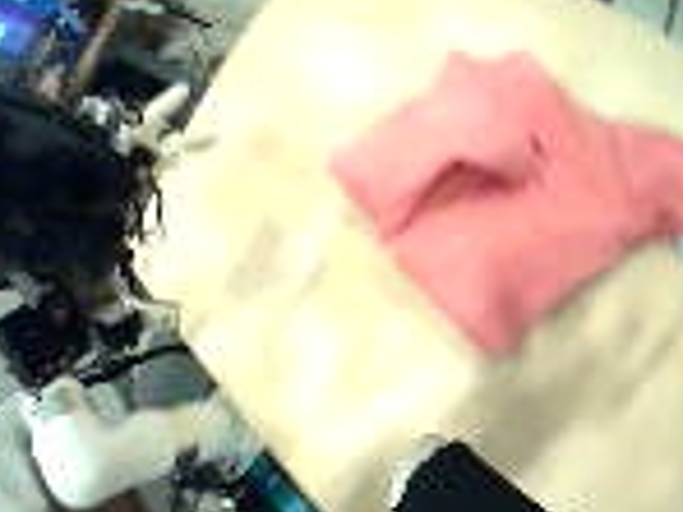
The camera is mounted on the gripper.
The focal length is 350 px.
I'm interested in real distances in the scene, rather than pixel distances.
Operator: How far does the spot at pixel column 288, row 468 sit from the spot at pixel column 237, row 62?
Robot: 70.1 cm
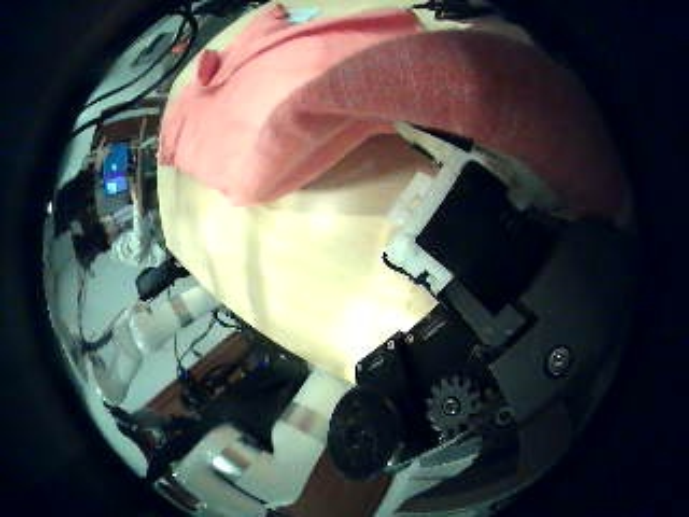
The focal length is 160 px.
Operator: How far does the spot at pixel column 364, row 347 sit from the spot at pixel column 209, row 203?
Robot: 35.2 cm
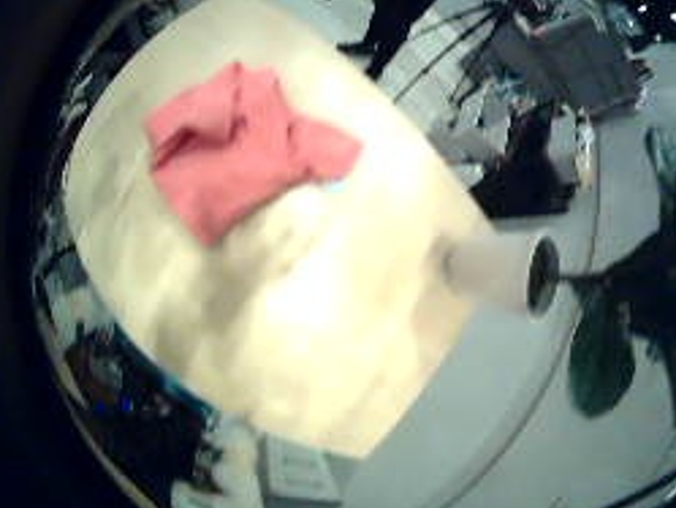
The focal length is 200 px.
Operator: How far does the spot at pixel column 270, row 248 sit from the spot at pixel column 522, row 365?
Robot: 93.6 cm
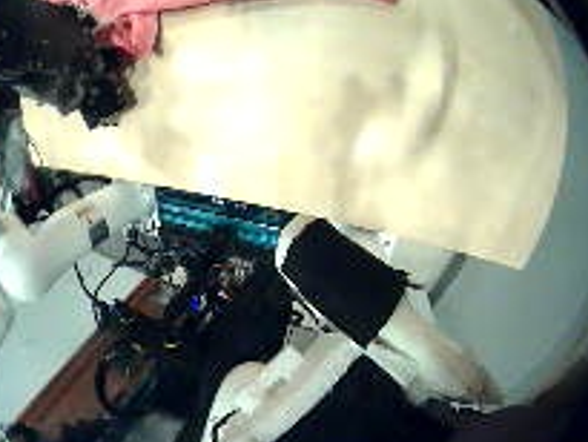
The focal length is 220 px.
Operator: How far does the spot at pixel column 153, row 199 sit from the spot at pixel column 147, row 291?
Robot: 171.0 cm
